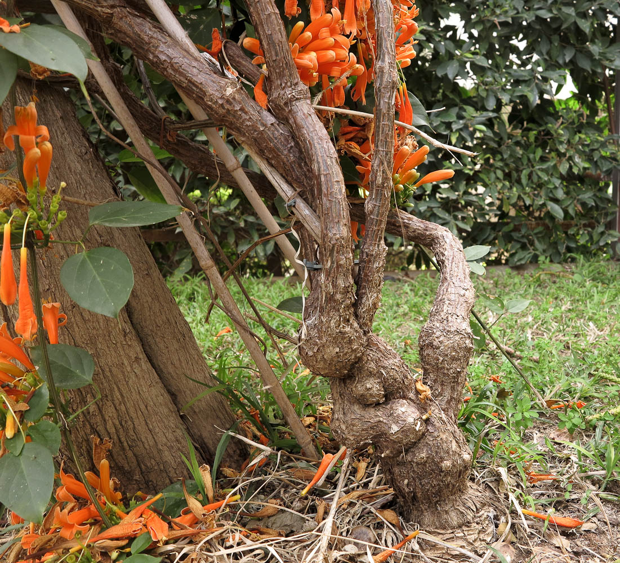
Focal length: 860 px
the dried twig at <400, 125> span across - 0.5 cm.
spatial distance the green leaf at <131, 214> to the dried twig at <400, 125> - 27.1 cm.
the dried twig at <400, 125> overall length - 15.8 cm.
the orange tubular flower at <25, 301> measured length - 7.3 cm.
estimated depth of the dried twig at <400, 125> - 82.2 cm.
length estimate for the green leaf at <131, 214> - 8.1 cm.
